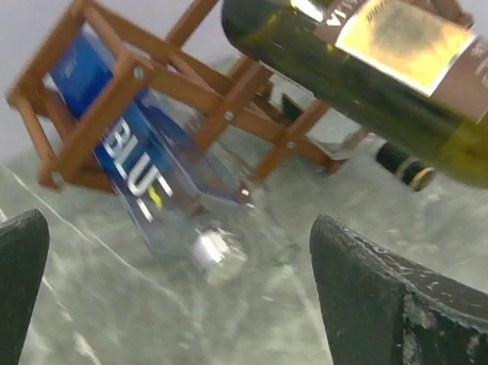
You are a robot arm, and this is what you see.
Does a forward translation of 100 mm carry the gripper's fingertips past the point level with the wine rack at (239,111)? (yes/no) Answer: No
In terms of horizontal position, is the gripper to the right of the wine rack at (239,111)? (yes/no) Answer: No
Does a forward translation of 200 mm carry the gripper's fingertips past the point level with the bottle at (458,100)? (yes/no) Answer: Yes
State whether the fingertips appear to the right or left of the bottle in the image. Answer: Left
